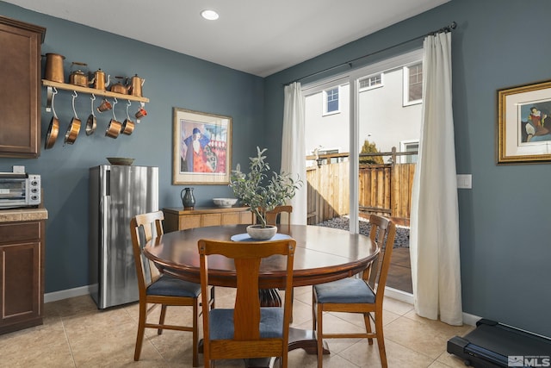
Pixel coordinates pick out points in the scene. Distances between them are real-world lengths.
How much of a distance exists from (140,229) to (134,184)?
0.45 meters

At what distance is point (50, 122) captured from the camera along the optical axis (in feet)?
9.76

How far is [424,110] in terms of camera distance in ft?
9.16

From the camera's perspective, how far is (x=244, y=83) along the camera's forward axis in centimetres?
455

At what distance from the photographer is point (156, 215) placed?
93.7 inches

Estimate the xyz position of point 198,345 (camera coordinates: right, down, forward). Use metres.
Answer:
(-0.52, 1.09, 2.09)

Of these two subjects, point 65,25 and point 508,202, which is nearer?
point 508,202

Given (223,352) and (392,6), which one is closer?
(223,352)

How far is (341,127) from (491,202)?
1.77m

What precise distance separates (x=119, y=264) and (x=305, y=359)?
1.94 meters

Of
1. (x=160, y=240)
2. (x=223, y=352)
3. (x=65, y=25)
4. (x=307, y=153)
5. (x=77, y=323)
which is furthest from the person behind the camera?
(x=307, y=153)

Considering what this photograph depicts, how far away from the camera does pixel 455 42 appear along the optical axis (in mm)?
2680

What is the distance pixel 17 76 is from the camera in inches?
102

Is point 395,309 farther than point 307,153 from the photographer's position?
No

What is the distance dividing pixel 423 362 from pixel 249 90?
12.7ft

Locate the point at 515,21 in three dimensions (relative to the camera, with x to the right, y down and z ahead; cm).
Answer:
(184, -125, 237)

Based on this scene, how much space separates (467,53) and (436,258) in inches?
68.9

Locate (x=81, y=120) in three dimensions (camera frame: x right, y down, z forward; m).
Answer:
(-1.99, -0.65, 3.18)

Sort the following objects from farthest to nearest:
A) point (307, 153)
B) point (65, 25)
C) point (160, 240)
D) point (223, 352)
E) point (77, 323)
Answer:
point (307, 153), point (65, 25), point (77, 323), point (160, 240), point (223, 352)

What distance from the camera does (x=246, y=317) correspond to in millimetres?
1419

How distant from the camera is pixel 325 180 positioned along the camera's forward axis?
405 cm

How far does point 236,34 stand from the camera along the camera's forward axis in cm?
341

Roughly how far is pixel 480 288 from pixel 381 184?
4.31 feet
